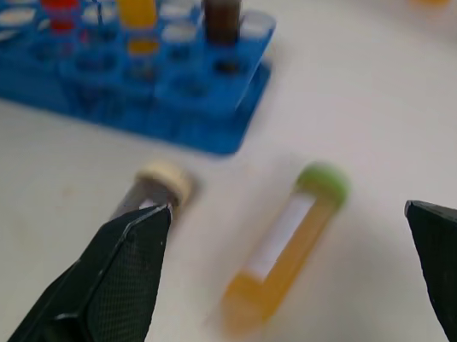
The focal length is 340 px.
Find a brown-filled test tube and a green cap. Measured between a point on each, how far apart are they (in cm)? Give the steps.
Brown-filled test tube: pixel (221, 1), depth ≈ 23.6 cm
Green cap: pixel (324, 177), depth ≈ 21.8 cm
Difference in the image plane ≈ 14.3 cm
Depth difference = 23.6 - 21.8 = 1.8 cm
Straight-line distance = √(difference in the image plane² + depth difference²) = √(14.3² + 1.8²) = 14.4 cm
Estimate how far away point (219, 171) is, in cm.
24.5
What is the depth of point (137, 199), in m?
0.210
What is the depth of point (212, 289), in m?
0.191
